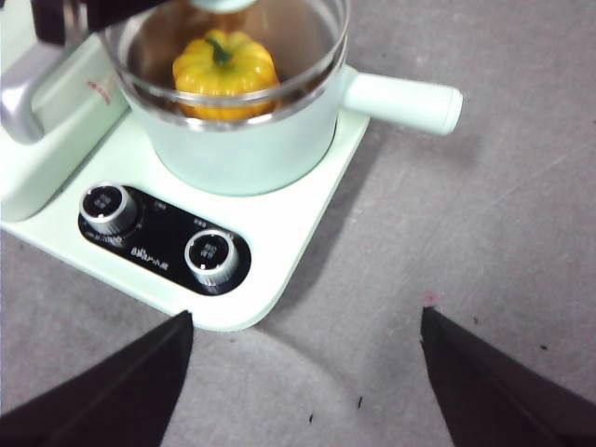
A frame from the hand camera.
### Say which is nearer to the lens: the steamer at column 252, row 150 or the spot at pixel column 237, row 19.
steamer at column 252, row 150

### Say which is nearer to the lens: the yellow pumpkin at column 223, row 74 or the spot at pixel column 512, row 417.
spot at pixel column 512, row 417

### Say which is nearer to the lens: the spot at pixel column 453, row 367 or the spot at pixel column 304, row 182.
spot at pixel column 453, row 367

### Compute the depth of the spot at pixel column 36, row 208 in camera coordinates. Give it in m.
0.309

